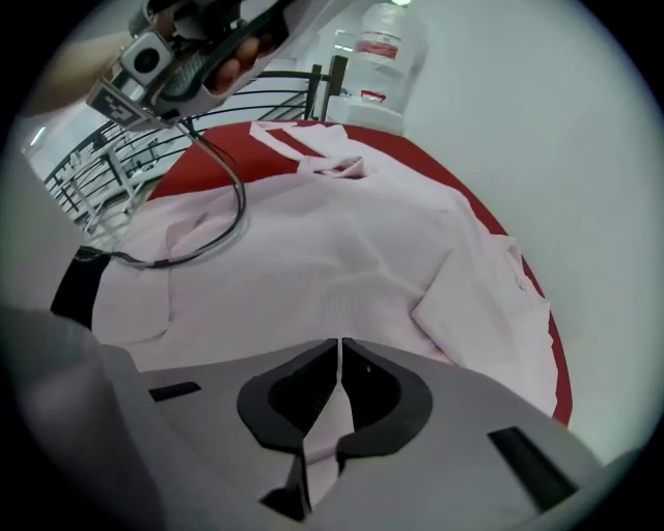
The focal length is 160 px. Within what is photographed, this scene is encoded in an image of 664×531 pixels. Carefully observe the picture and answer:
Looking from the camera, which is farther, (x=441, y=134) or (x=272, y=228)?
(x=441, y=134)

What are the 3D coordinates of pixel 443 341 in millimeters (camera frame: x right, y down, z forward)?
(91, 67, 112)

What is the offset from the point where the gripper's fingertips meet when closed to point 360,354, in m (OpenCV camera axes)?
(0.019, -0.003, -0.027)

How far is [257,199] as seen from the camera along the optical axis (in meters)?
0.155

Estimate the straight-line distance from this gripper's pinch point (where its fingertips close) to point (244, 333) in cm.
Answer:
6.0

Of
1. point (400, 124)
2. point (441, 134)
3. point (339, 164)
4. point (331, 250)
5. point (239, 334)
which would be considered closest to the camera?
point (239, 334)

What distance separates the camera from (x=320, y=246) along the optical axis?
0.470 ft

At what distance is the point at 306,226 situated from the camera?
153mm

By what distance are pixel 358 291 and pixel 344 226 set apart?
0.072m

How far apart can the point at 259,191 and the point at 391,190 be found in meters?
0.180

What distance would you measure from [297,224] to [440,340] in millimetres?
171

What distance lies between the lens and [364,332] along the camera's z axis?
0.364 ft

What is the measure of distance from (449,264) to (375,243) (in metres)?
0.101

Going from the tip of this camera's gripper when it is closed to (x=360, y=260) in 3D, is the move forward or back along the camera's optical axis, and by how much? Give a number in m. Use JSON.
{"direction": "forward", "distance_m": 0.036}

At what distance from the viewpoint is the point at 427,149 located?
1.603 ft

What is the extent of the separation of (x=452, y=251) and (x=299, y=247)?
0.635 ft

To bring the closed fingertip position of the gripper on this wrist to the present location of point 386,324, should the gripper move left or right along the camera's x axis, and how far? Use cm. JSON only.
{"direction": "right", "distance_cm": 4.5}

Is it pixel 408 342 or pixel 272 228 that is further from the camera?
pixel 272 228

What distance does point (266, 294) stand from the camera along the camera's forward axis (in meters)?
0.113

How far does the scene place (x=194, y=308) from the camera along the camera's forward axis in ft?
0.300

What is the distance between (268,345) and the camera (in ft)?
0.314

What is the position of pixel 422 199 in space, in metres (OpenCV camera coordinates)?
(0.137, -0.106, 0.227)

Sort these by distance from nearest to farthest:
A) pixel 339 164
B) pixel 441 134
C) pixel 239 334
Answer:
pixel 239 334 < pixel 339 164 < pixel 441 134

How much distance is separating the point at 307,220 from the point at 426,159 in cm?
53.3

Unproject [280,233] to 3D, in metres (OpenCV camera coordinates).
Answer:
(-0.055, -0.029, 0.143)

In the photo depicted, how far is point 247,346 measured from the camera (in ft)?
0.300
